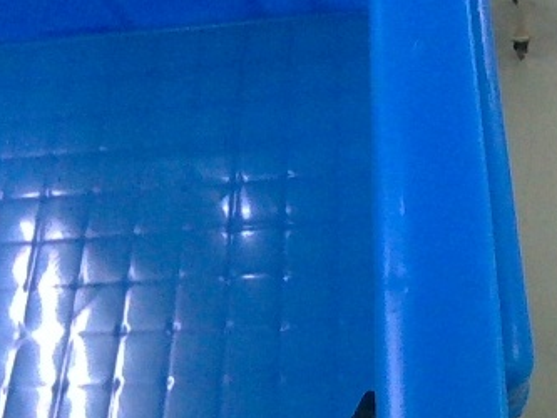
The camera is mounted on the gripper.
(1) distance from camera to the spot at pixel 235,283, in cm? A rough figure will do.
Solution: About 27 centimetres.
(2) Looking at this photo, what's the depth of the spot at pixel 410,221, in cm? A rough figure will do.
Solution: 9 centimetres or so.
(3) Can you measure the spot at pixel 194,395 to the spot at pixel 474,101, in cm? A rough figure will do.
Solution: Approximately 19 centimetres.
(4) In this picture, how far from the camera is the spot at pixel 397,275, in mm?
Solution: Maybe 85 millimetres.
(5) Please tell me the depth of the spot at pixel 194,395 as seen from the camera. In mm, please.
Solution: The camera is 249 millimetres from the spot at pixel 194,395.
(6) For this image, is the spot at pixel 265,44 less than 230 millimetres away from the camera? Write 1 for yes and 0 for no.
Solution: 0
